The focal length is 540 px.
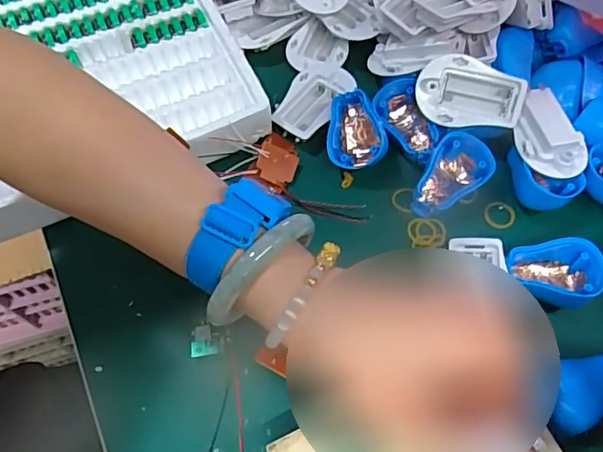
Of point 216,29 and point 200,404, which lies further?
point 216,29

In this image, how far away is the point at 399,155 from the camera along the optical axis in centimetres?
44.2

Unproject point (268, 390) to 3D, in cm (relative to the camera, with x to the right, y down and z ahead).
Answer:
(-2.2, 10.9, 35.6)

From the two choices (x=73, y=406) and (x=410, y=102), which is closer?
(x=410, y=102)

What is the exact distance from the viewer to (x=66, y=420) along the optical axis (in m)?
0.525

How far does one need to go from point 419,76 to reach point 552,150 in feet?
0.375

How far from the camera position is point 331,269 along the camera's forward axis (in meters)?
0.253

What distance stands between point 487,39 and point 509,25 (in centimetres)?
2.4

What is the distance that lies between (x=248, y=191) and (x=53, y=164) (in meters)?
0.091

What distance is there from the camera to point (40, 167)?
25.1 cm

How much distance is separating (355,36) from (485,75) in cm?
12.1

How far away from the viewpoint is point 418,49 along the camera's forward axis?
1.425ft

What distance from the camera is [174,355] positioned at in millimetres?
367

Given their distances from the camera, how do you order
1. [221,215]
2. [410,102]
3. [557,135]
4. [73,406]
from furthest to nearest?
[73,406] → [410,102] → [557,135] → [221,215]

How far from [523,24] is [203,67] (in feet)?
0.865

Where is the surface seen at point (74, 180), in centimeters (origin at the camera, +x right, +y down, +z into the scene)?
(-10.5, -2.1, 25.1)

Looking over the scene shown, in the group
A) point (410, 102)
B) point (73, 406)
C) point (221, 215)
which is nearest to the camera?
point (221, 215)

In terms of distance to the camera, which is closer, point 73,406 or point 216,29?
point 216,29

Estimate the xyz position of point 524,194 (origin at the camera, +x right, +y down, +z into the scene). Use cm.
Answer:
(16.9, -2.4, 40.3)

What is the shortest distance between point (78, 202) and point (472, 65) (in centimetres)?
30.1

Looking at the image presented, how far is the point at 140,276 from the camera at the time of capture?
39.2 cm

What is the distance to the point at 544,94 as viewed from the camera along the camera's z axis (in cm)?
41.1

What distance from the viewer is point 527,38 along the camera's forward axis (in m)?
0.449
